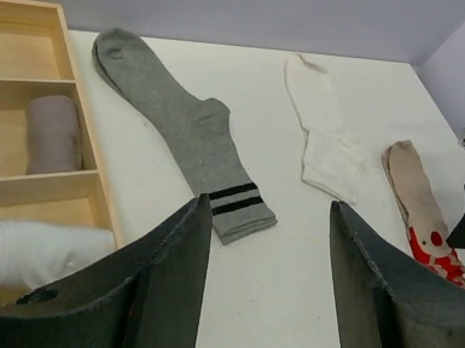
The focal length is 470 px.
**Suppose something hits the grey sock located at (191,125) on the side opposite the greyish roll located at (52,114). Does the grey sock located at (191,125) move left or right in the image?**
Left.

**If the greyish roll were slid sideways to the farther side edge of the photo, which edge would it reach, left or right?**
Right.

